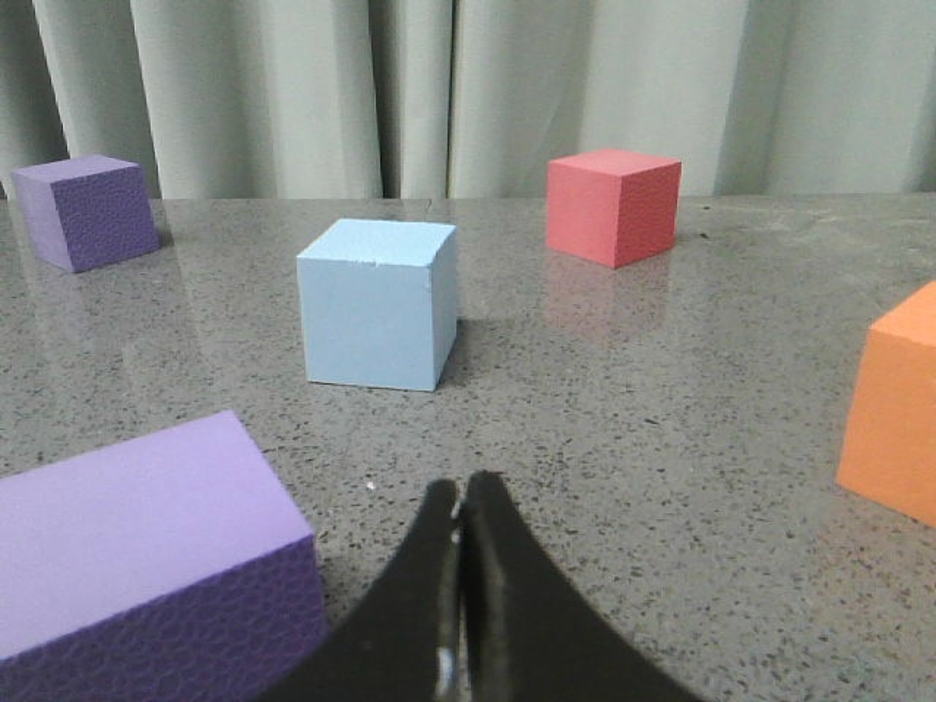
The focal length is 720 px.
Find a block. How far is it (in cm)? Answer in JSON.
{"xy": [378, 281], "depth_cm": 30.5}
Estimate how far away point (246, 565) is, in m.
0.144
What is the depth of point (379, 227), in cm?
34.4
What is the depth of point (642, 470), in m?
0.268
